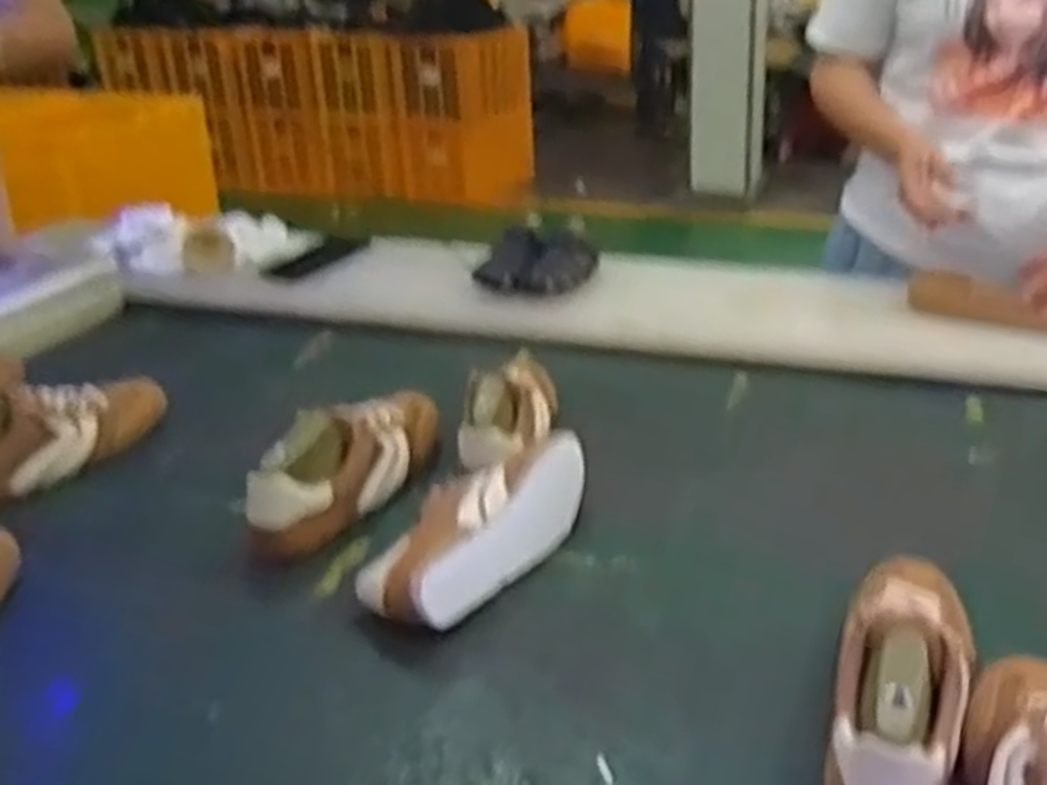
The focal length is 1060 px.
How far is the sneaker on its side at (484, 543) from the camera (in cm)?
88.5
